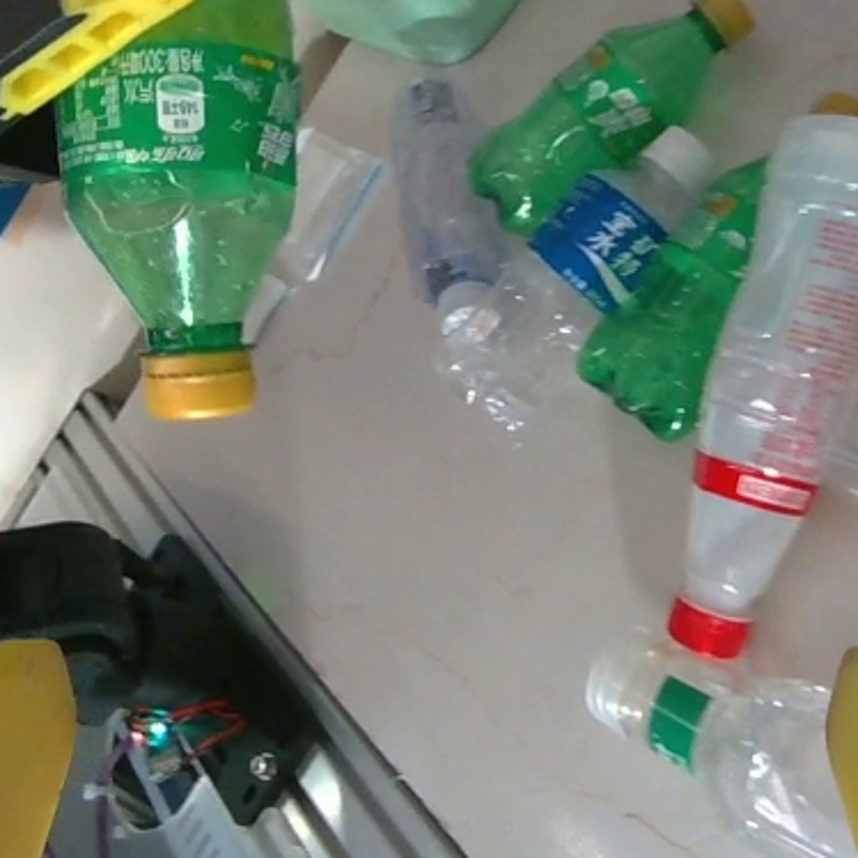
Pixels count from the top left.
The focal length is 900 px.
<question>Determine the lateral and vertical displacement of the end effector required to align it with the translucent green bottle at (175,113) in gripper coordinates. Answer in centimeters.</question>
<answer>6.5cm left, 3.0cm up</answer>
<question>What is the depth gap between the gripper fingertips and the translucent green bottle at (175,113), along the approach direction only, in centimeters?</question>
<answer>14.7cm</answer>
